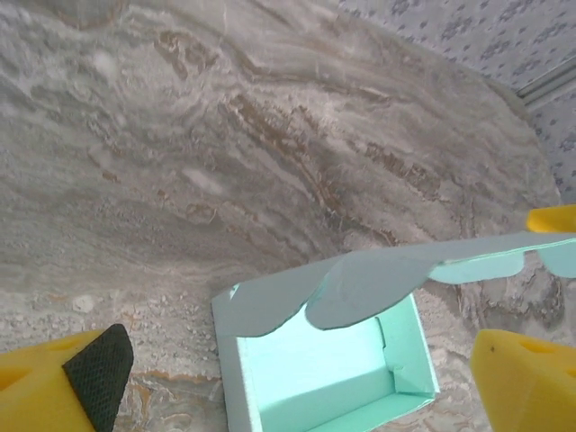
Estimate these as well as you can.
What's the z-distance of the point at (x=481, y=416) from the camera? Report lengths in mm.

Approximately 341mm.

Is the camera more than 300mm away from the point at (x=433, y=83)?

Yes.

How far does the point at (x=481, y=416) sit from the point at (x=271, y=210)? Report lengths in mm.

The distance is about 289mm.

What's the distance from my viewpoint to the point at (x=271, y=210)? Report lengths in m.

The camera is 0.293m from the point at (x=271, y=210).

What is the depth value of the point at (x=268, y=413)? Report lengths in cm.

It's roughly 23.4cm from the lens.

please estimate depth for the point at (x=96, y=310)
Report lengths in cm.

About 20.4cm.

